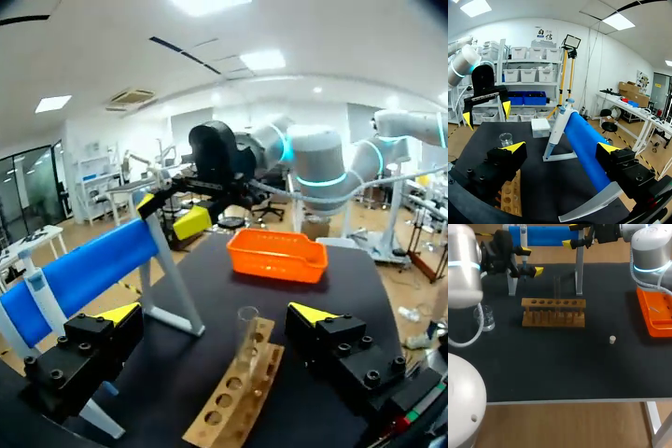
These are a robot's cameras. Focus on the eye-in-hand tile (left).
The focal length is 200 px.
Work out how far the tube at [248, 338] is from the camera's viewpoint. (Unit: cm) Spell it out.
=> nineteen centimetres
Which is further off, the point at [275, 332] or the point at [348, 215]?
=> the point at [348, 215]
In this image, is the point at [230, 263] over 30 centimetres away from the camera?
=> yes
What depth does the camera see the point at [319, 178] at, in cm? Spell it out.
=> thirty-two centimetres
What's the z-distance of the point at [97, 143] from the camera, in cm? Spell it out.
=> three hundred seventy centimetres
